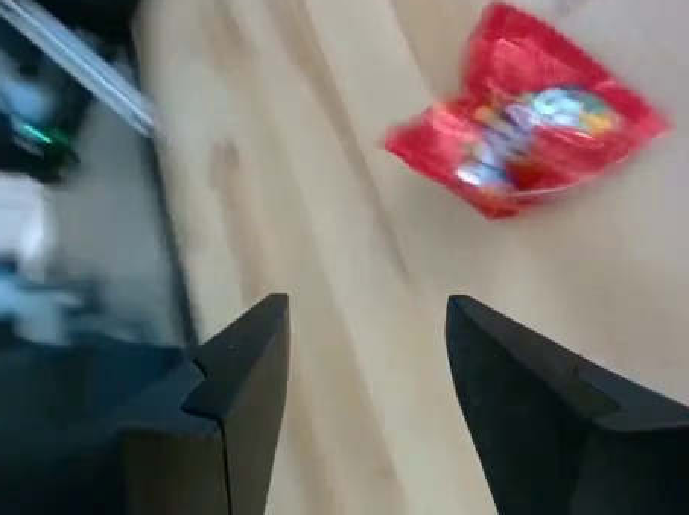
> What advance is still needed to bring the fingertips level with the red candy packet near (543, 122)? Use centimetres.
6.5
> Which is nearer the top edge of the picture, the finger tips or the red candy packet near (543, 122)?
the red candy packet near (543, 122)
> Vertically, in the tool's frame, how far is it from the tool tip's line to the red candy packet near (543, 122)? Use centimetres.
3.5 up
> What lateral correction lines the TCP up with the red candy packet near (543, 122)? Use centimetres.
5.7 right
